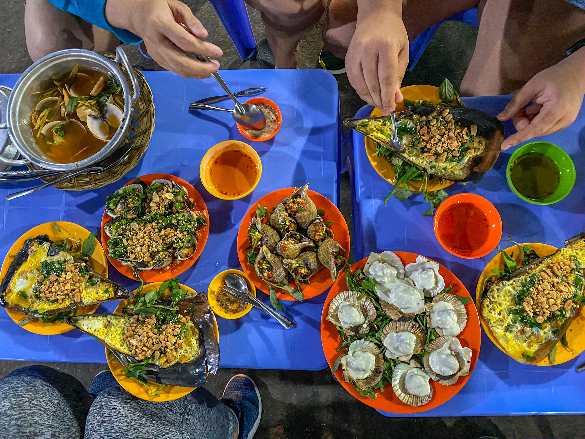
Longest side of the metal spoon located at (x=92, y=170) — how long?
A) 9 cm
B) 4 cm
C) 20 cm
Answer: C)
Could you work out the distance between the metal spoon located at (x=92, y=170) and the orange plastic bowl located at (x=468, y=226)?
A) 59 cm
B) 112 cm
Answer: A)
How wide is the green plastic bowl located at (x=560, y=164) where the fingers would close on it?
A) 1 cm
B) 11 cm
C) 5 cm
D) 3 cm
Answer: B)
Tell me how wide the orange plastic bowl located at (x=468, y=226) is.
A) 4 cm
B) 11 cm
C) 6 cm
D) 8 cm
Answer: B)
